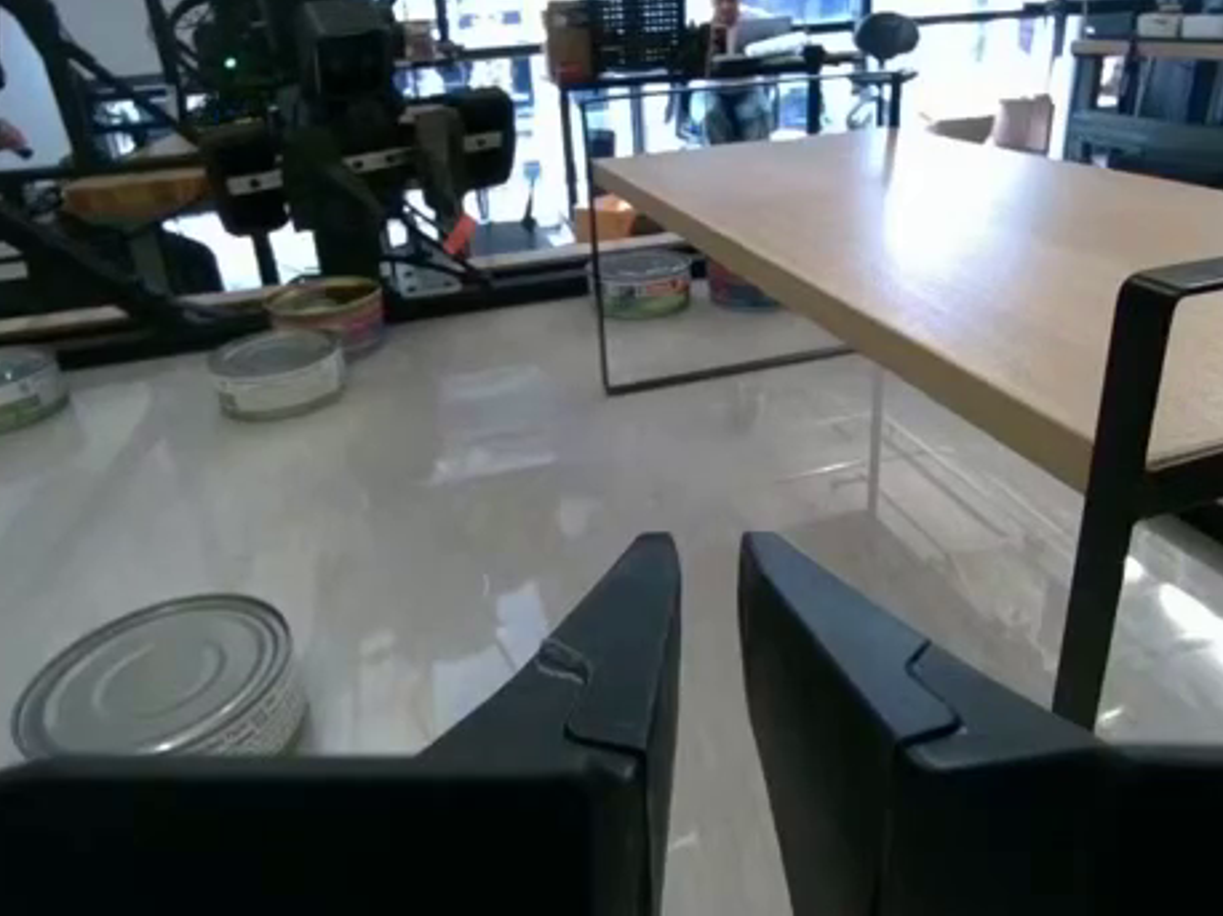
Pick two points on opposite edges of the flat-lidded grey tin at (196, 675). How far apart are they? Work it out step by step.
Real size ≈ 8.5 cm
Edges: (35, 677), (291, 674)
Size in pixels = sqrt((291 - 35)^2 + (677 - 674)^2) = 256 px
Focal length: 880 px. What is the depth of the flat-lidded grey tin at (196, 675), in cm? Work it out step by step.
Distance from the camera = focal length * real size / size in pixels = 880 * 8.5 / 256 = 29.2 cm
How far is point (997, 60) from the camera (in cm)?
338.3
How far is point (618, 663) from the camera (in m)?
0.071
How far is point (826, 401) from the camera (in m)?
0.535
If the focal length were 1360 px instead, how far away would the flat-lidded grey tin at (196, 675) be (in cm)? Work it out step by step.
Distance from the camera = focal length * real size / size in pixels = 1360 * 8.5 / 256 = 45.2 cm
